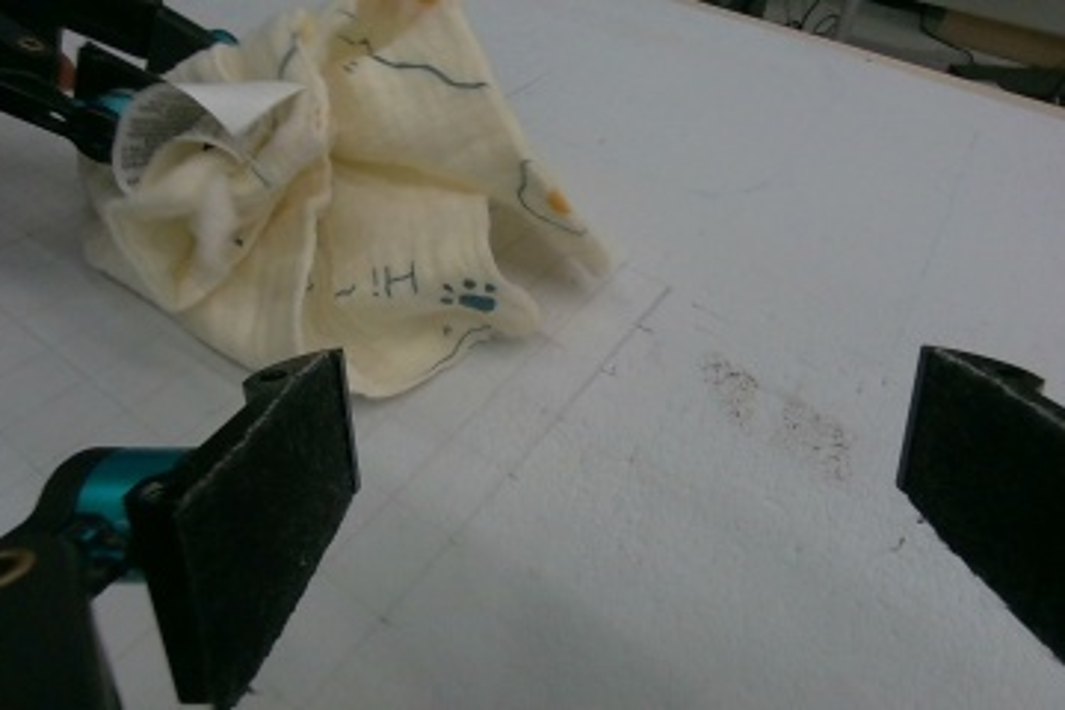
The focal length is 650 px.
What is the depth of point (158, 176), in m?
0.173
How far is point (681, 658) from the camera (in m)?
0.143
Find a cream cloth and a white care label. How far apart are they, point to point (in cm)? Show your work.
Cream cloth: at (312, 247), depth ≈ 18.2 cm
White care label: at (208, 113), depth ≈ 16.8 cm
Gap across the image ≈ 3.9 cm
Depth gap = 18.2 - 16.8 = 1.4 cm
Total distance = √(gap across the image² + depth gap²) = √(3.9² + 1.4²) = 4.1 cm
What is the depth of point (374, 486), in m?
0.167
